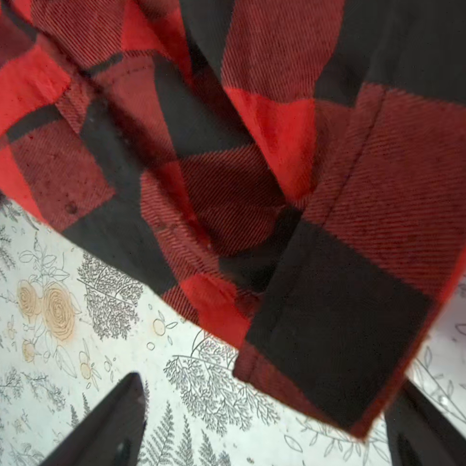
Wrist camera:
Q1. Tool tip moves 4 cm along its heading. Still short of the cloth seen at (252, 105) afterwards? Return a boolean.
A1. true

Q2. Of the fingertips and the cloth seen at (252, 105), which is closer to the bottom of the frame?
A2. the fingertips

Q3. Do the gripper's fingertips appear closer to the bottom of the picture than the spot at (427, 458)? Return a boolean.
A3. false

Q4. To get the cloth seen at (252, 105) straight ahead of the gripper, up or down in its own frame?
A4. up

